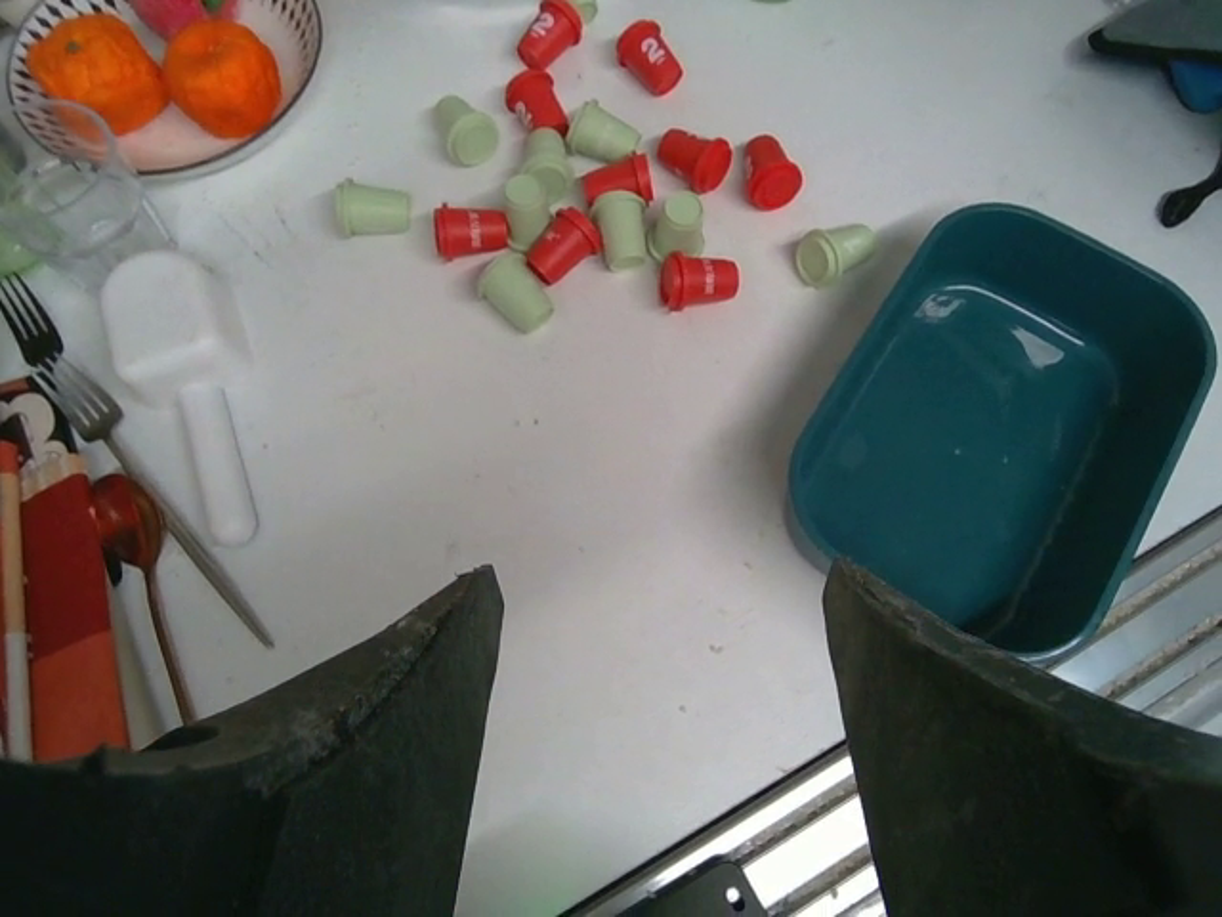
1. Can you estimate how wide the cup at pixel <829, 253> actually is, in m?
0.03 meters
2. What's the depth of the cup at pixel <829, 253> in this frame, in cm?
46 centimeters
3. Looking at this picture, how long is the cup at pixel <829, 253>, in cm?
5 centimeters
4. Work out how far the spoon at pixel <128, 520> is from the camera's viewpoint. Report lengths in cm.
41 centimeters
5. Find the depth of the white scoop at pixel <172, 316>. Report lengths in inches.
17 inches
